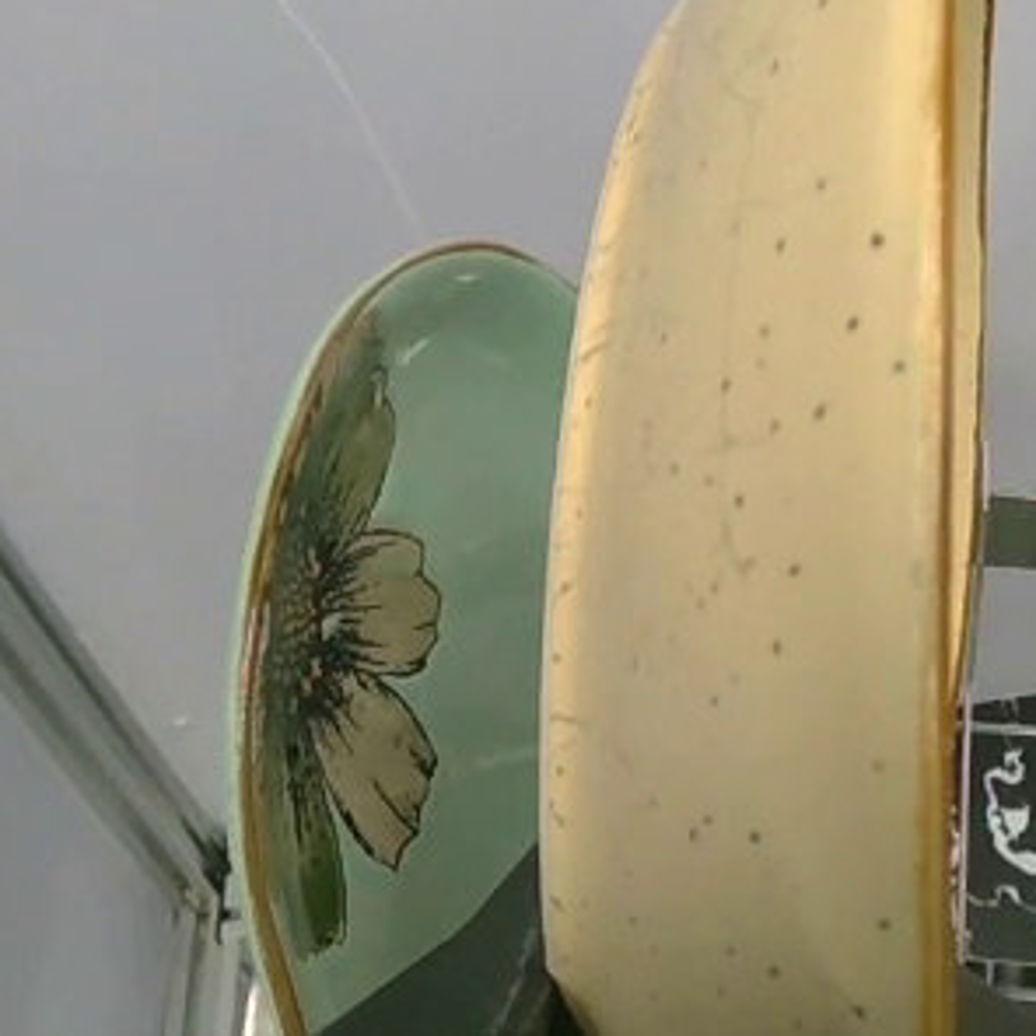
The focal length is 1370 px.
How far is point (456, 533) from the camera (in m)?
0.254
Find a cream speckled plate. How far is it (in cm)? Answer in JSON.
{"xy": [761, 568], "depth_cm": 8.3}
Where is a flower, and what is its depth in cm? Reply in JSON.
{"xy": [348, 610], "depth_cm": 22.1}
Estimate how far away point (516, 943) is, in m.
0.104
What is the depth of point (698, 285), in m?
0.088
